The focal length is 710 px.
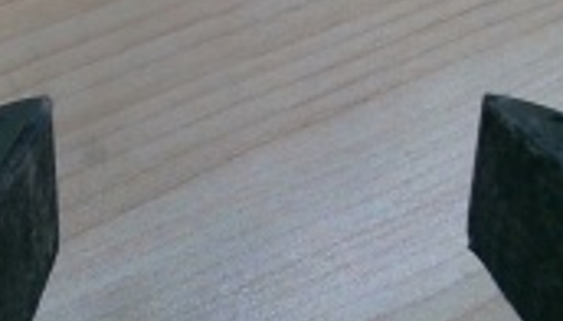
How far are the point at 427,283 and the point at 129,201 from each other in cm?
6.3

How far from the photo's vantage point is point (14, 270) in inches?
3.24

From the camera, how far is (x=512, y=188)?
0.10 metres

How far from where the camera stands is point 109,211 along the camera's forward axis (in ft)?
0.49

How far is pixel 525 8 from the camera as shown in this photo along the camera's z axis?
7.11 inches

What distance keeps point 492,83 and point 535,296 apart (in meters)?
0.08

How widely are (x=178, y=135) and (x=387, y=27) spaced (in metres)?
0.06

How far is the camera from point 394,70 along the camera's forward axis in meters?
0.17

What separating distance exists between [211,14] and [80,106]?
4.0cm

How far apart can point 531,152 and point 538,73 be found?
0.09 meters

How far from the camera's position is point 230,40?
170 mm

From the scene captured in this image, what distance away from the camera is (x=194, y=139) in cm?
15.7

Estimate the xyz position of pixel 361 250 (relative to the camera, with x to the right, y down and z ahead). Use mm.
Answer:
(16, 18, 150)

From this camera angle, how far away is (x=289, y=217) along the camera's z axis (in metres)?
0.15

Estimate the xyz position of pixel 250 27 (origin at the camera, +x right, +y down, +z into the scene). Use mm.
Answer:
(-8, -32, 172)

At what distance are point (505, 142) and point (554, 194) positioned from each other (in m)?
0.01

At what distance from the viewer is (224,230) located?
0.15 m

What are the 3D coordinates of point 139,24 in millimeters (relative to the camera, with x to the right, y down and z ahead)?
(-35, -33, 170)
